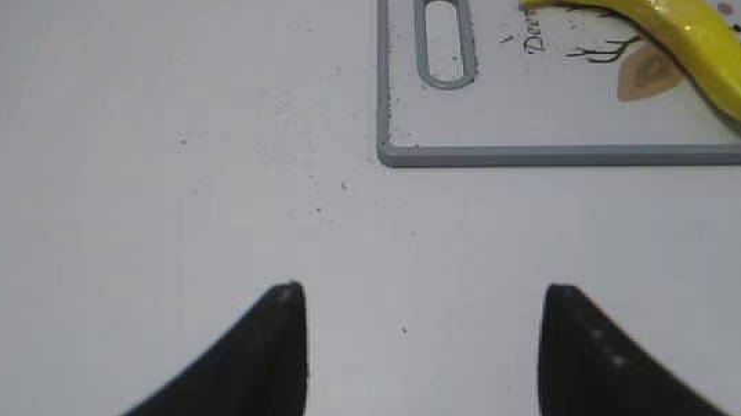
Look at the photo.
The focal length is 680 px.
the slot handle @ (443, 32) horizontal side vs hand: right
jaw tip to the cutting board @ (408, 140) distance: 31 centimeters
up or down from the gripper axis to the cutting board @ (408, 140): down
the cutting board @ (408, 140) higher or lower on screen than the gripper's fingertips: higher
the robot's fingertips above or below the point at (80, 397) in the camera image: above
